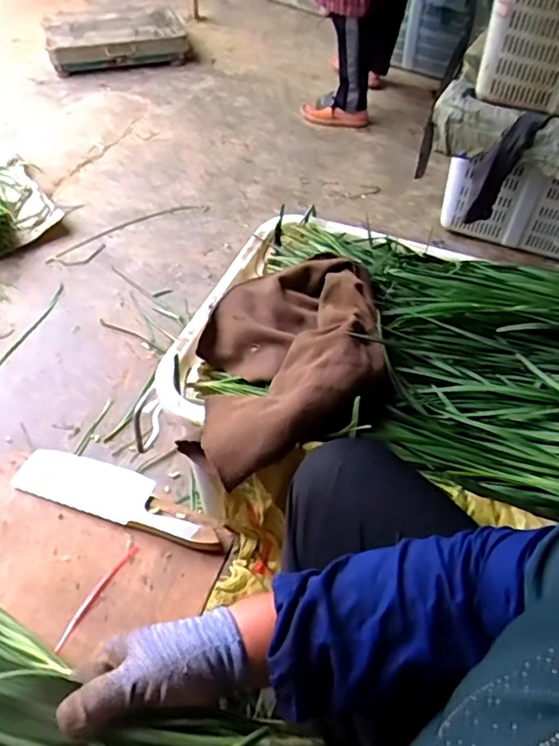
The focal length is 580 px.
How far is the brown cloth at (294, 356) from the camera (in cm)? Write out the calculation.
Opposite edges: (200, 449), (383, 346)
Physical size ~ 27.7 cm
Size in pixels = sqrt((383 - 200)**2 + (449 - 346)**2) = 210 px
Distance = focal length * physical size / size in pixels = 580 * 27.7 / 210 = 76.5 cm
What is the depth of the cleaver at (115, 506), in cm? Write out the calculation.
Opposite edges: (16, 472), (219, 539)
Physical size ~ 27.0 cm
Size in pixels = sqrt((219 - 16)**2 + (539 - 472)**2) = 214 px
Distance = focal length * physical size / size in pixels = 580 * 27.0 / 214 = 73.2 cm
